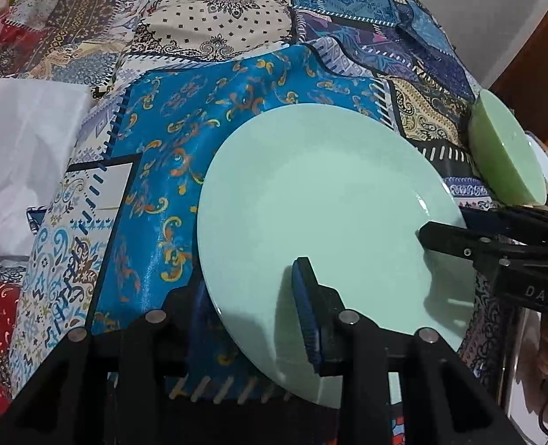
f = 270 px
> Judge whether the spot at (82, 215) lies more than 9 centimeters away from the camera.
yep
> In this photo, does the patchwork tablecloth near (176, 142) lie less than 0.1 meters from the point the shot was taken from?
nope
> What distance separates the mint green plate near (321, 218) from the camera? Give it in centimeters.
14.9 centimeters
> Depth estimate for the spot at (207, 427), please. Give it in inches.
3.4 inches
